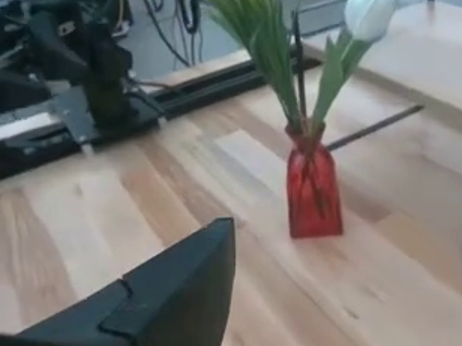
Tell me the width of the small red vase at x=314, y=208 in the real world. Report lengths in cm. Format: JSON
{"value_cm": 4.6}
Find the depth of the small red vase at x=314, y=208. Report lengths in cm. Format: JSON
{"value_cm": 45.7}
